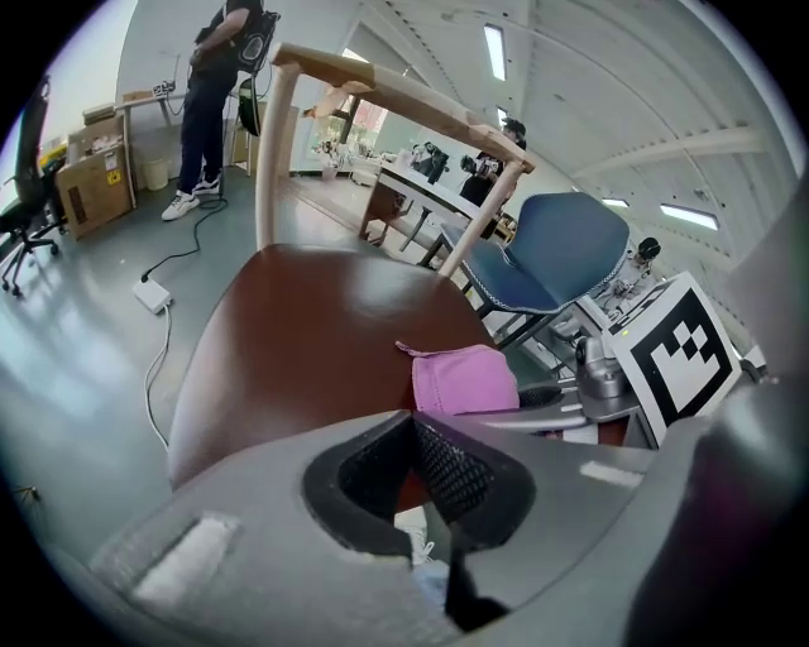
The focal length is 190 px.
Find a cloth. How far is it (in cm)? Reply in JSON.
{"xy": [468, 380], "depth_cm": 15.9}
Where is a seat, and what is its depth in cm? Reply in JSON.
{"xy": [565, 250], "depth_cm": 53.7}
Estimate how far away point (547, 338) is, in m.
1.08
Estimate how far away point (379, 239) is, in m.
1.48
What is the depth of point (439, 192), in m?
0.82
